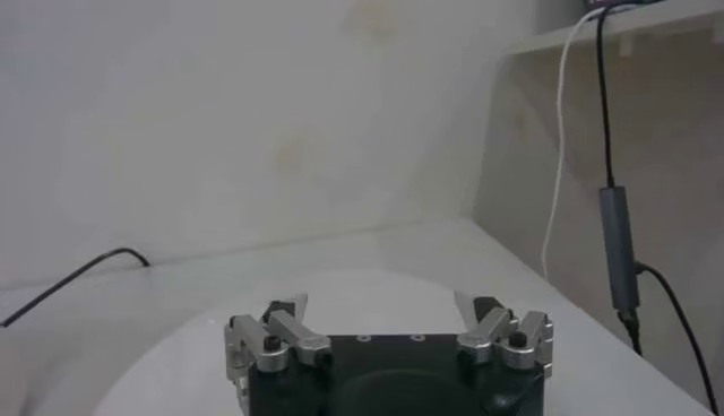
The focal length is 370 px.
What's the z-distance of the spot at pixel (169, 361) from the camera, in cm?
33.0

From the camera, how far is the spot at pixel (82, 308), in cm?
49.2

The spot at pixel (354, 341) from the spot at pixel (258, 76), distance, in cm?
48.0

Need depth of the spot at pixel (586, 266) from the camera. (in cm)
69.3

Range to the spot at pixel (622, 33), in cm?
36.4

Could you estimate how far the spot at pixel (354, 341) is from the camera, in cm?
16.4

